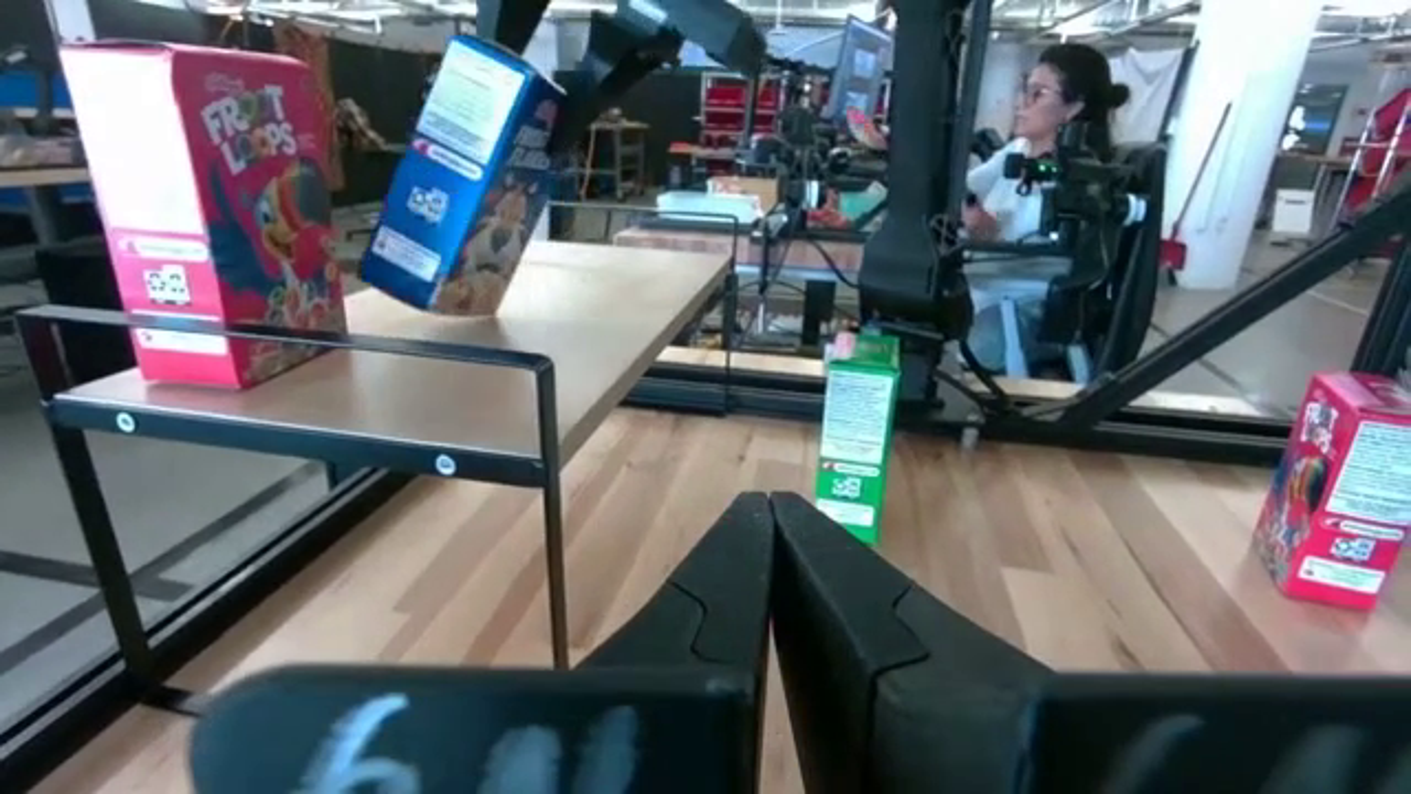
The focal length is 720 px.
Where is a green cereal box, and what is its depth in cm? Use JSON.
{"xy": [865, 353], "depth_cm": 44.4}
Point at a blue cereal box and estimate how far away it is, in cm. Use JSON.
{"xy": [468, 197], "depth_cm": 33.0}
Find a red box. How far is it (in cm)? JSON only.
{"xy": [203, 124], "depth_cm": 24.3}
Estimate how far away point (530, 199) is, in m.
0.366
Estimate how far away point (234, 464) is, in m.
2.318
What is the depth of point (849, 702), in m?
0.066
